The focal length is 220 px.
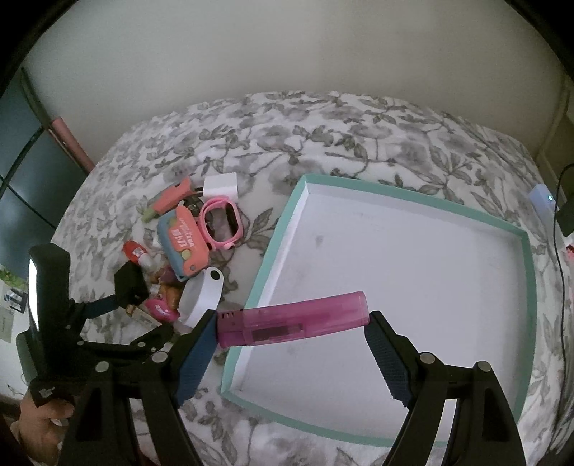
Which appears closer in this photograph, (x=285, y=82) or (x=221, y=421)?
(x=221, y=421)

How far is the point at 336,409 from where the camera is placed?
0.492ft

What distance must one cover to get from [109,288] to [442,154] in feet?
1.785

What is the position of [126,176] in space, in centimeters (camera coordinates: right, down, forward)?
(-38.7, -18.0, 39.1)

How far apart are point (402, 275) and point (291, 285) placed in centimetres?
10.7

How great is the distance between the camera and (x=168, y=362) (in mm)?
64

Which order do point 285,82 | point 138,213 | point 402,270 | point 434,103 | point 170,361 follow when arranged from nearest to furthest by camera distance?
point 170,361
point 402,270
point 138,213
point 434,103
point 285,82

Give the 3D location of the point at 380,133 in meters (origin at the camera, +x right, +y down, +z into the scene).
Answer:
(0.138, -0.186, 0.287)

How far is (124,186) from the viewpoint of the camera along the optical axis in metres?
0.371

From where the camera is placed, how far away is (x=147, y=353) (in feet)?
0.454

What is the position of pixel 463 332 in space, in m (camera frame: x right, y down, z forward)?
(0.164, 0.076, 0.152)

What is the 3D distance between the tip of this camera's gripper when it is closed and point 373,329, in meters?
0.050

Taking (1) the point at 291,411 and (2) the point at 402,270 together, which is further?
(2) the point at 402,270

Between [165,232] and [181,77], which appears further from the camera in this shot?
[181,77]

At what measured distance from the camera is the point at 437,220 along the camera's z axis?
207 millimetres

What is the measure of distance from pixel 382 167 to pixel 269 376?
0.266 meters

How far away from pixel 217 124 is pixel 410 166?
0.376 m

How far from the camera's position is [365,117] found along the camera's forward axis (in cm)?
31.3

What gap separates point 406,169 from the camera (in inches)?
9.64

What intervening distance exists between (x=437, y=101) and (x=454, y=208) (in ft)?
1.174

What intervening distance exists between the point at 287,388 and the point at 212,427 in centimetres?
9.1

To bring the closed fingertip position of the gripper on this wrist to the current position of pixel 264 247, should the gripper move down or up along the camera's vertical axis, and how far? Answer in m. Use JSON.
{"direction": "up", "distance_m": 0.042}

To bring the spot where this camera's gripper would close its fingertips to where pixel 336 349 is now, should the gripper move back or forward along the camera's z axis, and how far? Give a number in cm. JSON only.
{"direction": "forward", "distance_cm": 4.5}

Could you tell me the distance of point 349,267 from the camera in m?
0.205

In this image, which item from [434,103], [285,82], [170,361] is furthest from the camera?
[285,82]

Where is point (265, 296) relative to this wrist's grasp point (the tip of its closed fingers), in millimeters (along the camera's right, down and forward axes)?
(-25, 5, 74)

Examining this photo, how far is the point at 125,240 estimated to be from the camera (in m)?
0.289
